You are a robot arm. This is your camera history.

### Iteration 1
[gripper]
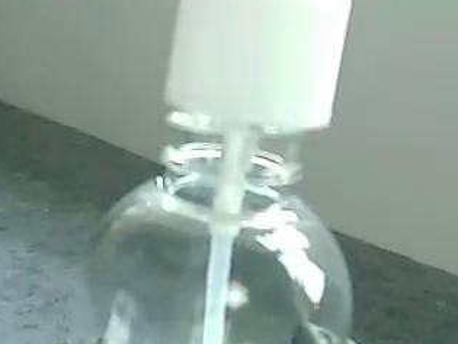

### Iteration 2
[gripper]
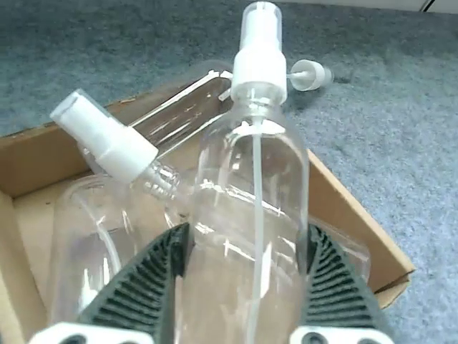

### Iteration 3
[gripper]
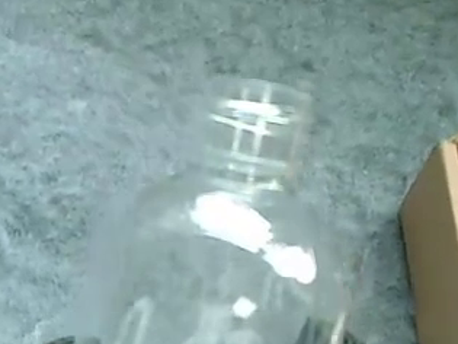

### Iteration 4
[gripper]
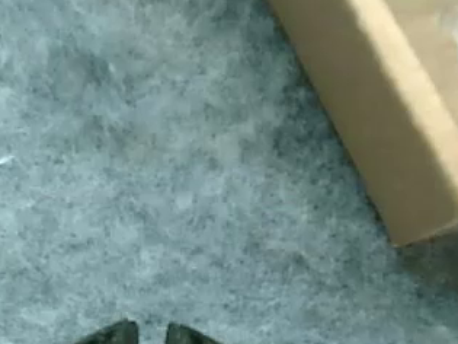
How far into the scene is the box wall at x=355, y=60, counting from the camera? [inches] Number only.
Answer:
4.5
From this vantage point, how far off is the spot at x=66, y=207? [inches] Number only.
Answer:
5.5
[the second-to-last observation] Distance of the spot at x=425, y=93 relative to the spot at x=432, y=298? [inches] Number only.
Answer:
4.1
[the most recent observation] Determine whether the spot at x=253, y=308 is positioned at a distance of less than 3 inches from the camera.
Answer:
no
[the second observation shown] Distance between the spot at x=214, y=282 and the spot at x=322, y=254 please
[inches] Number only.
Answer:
1.3
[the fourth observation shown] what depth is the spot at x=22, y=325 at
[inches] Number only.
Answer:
5.3
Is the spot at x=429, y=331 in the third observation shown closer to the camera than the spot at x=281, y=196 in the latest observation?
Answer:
no
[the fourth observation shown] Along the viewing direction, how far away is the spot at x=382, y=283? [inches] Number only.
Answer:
5.5
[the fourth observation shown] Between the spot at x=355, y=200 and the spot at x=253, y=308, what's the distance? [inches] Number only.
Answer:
1.3
